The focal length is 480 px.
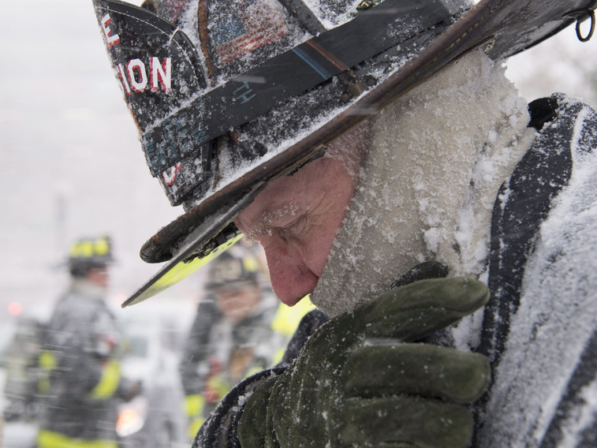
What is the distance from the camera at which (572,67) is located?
13.1 metres

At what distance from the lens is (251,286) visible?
13.9ft

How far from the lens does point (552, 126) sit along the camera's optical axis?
103 centimetres

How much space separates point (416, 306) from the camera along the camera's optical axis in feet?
2.69

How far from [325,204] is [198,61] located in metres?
0.44

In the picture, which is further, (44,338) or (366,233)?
(44,338)

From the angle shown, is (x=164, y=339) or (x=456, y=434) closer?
(x=456, y=434)

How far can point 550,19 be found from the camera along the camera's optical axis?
3.87 feet

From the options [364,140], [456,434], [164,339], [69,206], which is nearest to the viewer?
[456,434]

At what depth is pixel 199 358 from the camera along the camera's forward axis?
14.1ft

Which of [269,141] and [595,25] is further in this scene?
[595,25]

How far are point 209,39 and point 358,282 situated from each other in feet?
2.14

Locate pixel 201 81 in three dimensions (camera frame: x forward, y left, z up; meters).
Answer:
(1.07, 0.22, 0.32)

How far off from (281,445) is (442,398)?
1.27 ft

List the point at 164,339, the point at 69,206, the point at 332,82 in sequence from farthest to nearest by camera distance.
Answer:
the point at 69,206 → the point at 164,339 → the point at 332,82

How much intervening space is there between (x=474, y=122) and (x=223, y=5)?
615 millimetres

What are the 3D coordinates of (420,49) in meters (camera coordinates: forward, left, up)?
(0.96, -0.24, 0.34)

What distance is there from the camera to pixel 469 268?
37.6 inches

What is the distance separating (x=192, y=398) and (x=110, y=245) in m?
2.06

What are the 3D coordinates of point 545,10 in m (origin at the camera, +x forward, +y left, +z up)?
(1.09, -0.55, 0.48)

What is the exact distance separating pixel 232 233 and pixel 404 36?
2.90ft

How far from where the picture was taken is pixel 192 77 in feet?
3.52

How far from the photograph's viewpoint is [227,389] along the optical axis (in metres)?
4.12
